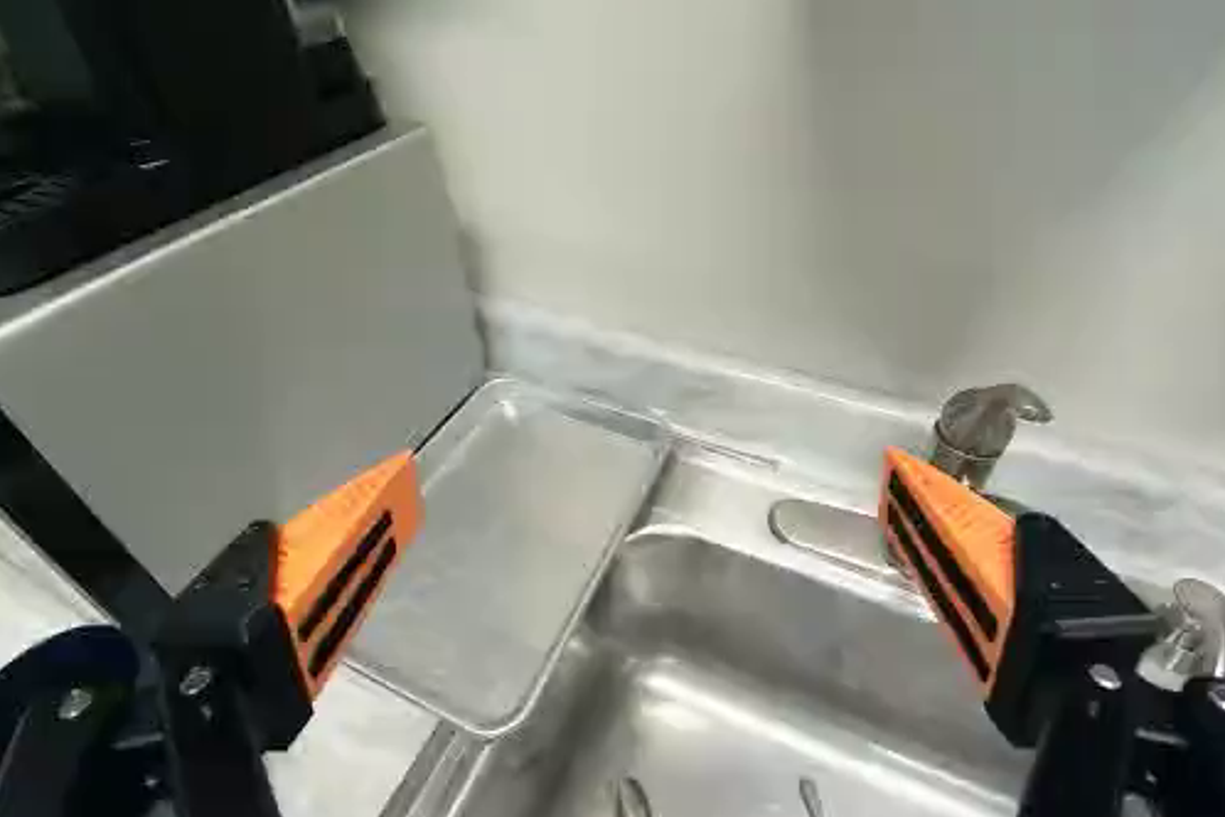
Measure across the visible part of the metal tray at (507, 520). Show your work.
Real size ≈ 31.7 cm
Endpoints: (410, 697), (574, 400)
Apparent size = sqrt((574 - 410)^2 + (697 - 400)^2) = 339 px
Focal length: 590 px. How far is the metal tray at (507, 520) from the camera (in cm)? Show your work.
Depth = focal length * real size / apparent size = 590 * 31.7 / 339 = 55.2 cm
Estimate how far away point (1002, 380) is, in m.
0.516
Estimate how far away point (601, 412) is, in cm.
65.2
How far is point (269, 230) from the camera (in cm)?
39.3
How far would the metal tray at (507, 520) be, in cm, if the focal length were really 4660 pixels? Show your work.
Depth = focal length * real size / apparent size = 4660 * 31.7 / 339 = 435.8 cm
